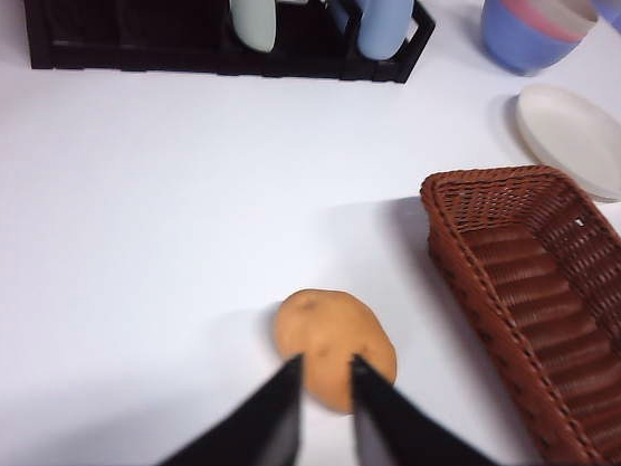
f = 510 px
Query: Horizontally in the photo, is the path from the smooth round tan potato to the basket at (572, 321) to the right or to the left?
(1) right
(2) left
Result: (1) right
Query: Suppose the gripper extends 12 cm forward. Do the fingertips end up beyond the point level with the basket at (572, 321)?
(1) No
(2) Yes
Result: (1) No
